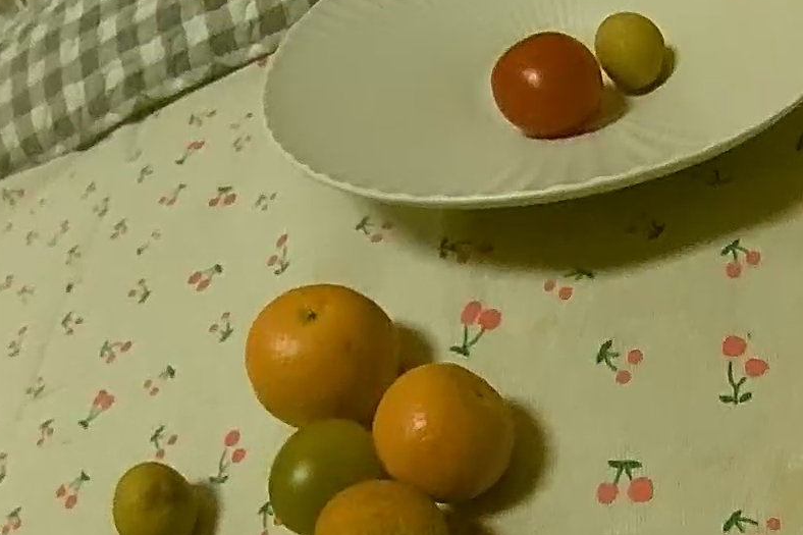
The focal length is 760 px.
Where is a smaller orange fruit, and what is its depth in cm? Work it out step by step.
Location: (443, 432)
Edge pixels: (382, 399), (508, 463)
Size in pixels = sqrt((508 - 382)**2 + (463 - 399)**2) = 141 px
Real size ~ 3.2 cm
Distance from the camera = focal length * real size / size in pixels = 760 * 3.2 / 141 = 17.2 cm
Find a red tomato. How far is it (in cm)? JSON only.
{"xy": [545, 77], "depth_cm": 21.9}
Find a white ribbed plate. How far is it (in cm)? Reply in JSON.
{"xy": [381, 106], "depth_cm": 26.2}
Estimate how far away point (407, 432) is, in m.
0.170
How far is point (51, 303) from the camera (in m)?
0.332
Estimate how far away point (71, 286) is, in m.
0.336
